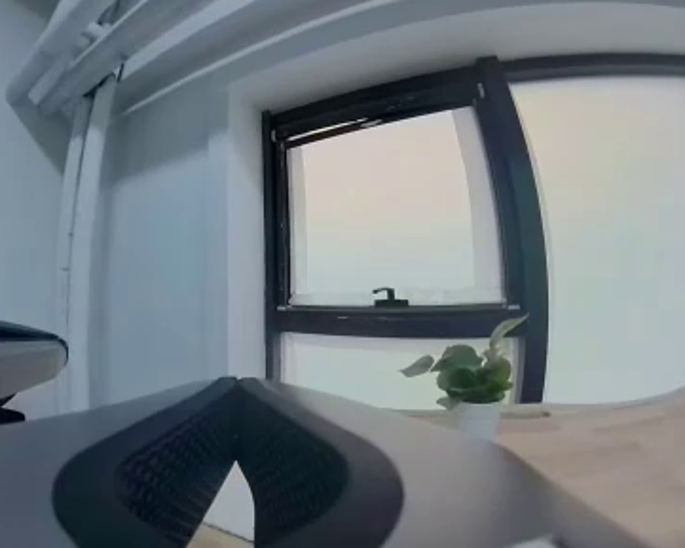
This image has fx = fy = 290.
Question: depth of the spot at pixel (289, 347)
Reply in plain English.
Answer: The depth is 44.8 in.

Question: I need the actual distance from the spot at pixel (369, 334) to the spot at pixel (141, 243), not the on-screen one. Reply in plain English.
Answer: Somewhere around 37.7 in.

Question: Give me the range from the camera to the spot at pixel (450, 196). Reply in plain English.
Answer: About 40.2 in.

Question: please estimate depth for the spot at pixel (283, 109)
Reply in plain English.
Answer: I'd say 43.0 in.

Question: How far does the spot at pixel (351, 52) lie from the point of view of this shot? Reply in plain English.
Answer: 31.6 in or so.

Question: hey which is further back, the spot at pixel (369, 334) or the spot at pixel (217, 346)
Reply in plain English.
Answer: The spot at pixel (369, 334) is the farther one.

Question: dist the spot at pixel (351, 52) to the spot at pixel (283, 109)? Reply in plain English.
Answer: The distance is about 16.1 in.

